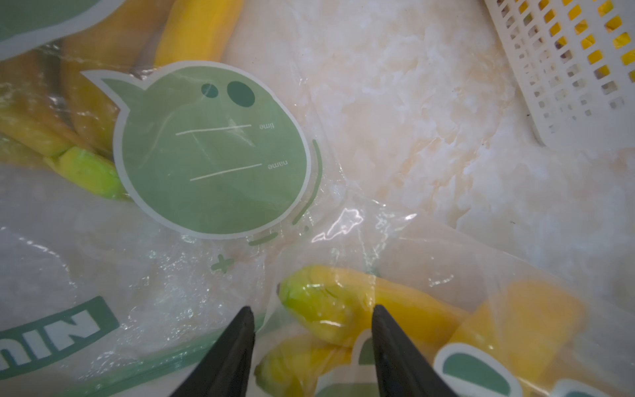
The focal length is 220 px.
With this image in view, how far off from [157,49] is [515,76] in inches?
11.12

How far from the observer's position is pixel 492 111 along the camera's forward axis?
0.202 m

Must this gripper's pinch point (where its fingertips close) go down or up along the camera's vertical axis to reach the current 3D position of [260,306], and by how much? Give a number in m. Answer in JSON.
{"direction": "down", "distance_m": 0.022}

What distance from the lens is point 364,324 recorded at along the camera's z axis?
10.7 cm

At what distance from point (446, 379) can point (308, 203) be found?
4.54 inches

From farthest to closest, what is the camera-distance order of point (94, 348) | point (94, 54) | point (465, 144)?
point (465, 144), point (94, 348), point (94, 54)

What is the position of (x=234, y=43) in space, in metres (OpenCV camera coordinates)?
(-0.064, -0.112, 0.179)

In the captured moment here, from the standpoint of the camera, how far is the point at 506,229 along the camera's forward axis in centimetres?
18.6

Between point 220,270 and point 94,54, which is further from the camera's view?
point 220,270

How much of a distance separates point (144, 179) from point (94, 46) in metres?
0.062

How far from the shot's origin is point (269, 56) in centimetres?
18.2

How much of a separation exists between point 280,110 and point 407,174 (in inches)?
4.39

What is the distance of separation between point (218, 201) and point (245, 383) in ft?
0.298

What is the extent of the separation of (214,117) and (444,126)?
18.4 centimetres

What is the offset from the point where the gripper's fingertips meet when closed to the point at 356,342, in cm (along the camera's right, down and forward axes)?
(1.9, 1.4, 0.8)

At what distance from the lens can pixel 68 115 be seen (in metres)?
0.109

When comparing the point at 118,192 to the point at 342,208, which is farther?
the point at 342,208

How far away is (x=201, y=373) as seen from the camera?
0.204 feet

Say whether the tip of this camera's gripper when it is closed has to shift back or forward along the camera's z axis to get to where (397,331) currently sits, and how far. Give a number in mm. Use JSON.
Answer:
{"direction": "back", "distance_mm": 18}

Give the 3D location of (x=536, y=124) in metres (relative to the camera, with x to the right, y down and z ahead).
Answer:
(0.195, -0.056, 0.195)

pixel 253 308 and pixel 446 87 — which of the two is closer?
pixel 253 308

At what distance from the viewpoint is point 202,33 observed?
0.142m

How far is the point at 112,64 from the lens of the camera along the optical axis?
0.109m

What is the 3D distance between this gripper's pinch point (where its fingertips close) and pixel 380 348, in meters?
0.028

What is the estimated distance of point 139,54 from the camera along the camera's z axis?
0.115 meters

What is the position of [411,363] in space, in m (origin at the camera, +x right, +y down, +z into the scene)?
(0.028, 0.046, 0.065)

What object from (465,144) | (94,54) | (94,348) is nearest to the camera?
(94,54)
